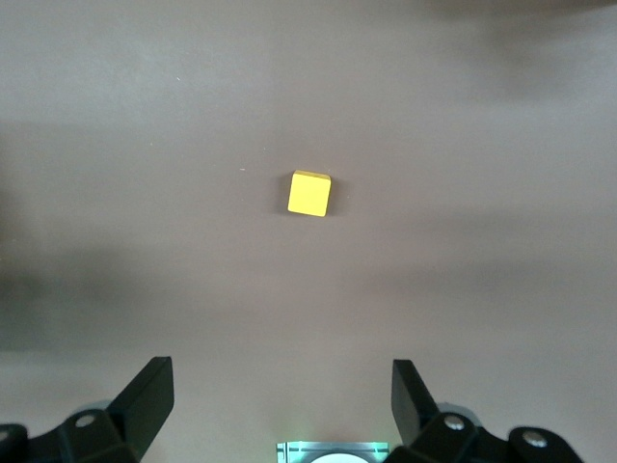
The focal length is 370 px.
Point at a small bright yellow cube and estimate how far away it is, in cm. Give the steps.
Pixel: (309, 193)
Edges: (306, 213), (312, 173)
Size in pixels = √((312 − 306)² + (213 − 173)²) = 40 px
Real size ≈ 5.2 cm
Depth = focal length × real size ÷ size in pixels = 370 × 5.2 ÷ 40 = 48.1 cm
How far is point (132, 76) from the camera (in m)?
0.49
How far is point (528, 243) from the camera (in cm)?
54.5
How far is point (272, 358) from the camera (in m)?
0.61
